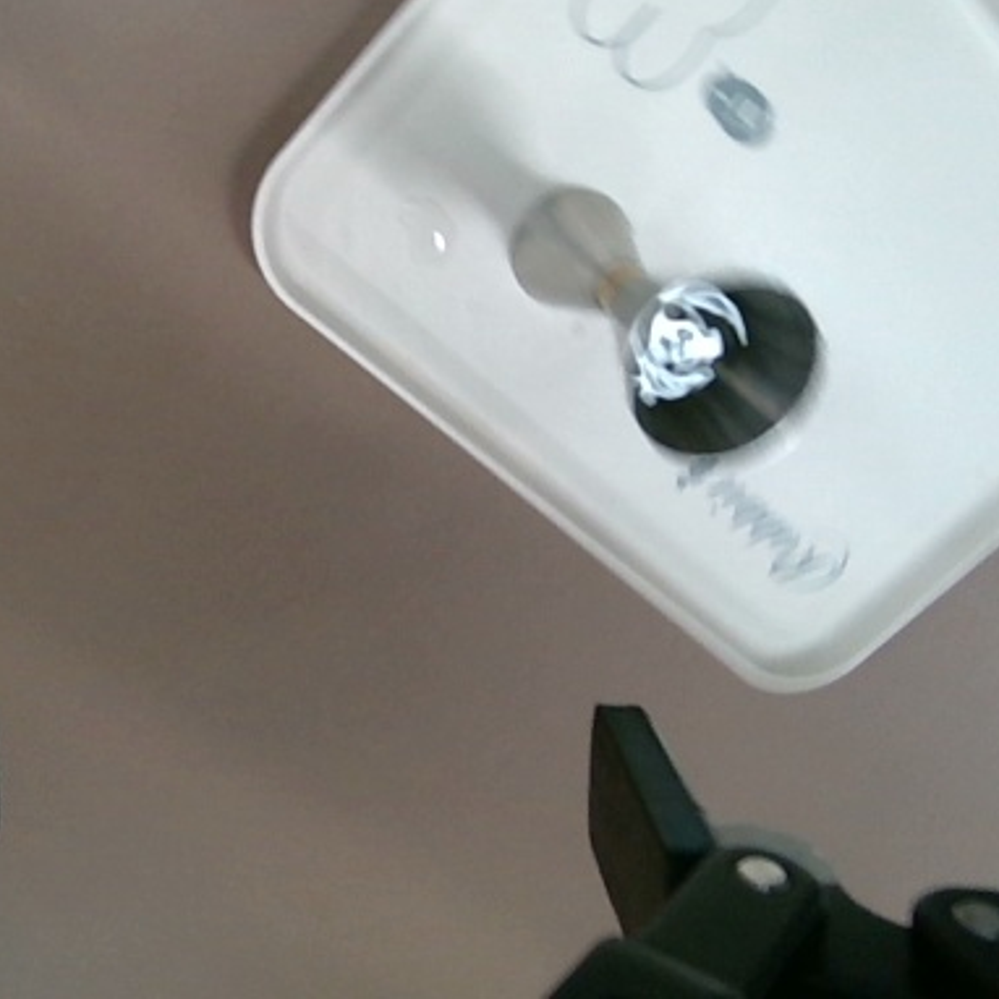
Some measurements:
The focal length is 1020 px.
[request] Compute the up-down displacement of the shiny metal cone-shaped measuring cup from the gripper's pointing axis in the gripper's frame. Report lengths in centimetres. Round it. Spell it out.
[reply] up: six centimetres
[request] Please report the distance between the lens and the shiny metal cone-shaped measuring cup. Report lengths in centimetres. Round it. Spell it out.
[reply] twenty-three centimetres
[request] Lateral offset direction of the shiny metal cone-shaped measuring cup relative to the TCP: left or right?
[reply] right
